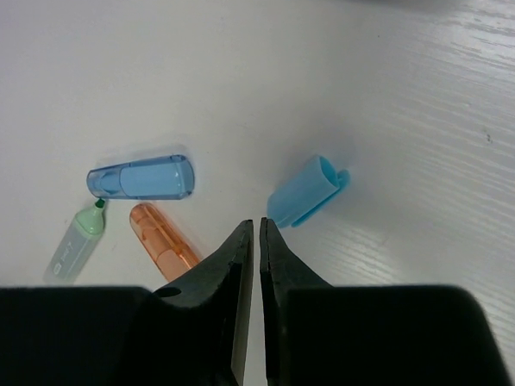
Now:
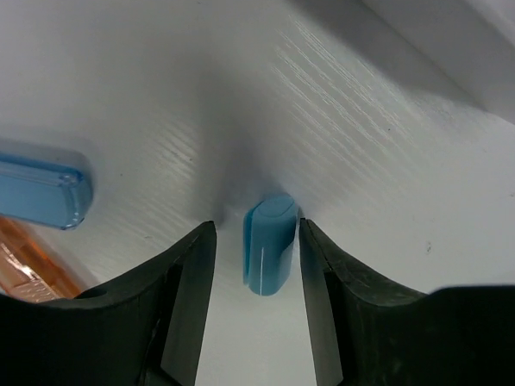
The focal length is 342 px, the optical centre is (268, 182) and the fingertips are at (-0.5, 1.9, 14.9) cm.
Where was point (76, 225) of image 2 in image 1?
[186, 196]
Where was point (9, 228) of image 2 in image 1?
[154, 212]
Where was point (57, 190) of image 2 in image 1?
[168, 166]
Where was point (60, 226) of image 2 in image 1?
[175, 195]
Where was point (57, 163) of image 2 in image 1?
[171, 155]
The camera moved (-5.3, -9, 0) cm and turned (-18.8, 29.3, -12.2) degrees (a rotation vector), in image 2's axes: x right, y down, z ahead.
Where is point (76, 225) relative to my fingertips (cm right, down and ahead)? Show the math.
In image 1: (186, 196)
Lens distortion: small
With the camera's turn undone = (186, 196) rotated by (18.8, -29.3, 12.2) degrees = (-49, 14)
Parallax in y = 14 - 225 = -211 px
Pixels from centre = 14 - 182 = -168 px
Depth = (focal length * move down - pixels from centre * move ahead) / parallax = (342 * (-9) - (-168) * 0) / (-211) = (-3078 - 0) / (-211) = -3078 / (-211) = 14.6 cm
Right of the camera = (x - centre x) * depth / focal length = (76 - 268) * 14.6 / 342 = -8.2 cm
Down from the camera = (y - centre y) * depth / focal length = (225 - 182) * 14.6 / 342 = 1.8 cm
From the fingertips = (right, down, depth) - fingertips = (-8.2, 1.8, 14.6) - (-0.5, 1.9, 14.9) = (-7.7, -0.1, -0.3) cm
Between the fingers? no
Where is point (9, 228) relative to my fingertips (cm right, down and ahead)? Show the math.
In image 1: (154, 212)
Lens distortion: small
With the camera's turn undone = (154, 212) rotated by (18.8, -29.3, 12.2) degrees = (-113, 21)
Parallax in y = 21 - 228 = -207 px
Pixels from centre = 21 - 182 = -161 px
Depth = (focal length * move down - pixels from centre * move ahead) / parallax = (342 * (-9) - (-161) * 0) / (-207) = (-3078 - 0) / (-207) = -3078 / (-207) = 14.9 cm
Right of the camera ~ -11.5 cm
Down from the camera ~ 2.1 cm
From the fingertips = (right, down, depth) - fingertips = (-11.5, 2.1, 14.9) - (-0.5, 1.9, 14.9) = (-11.0, 0.2, 0.0) cm
Between the fingers? no
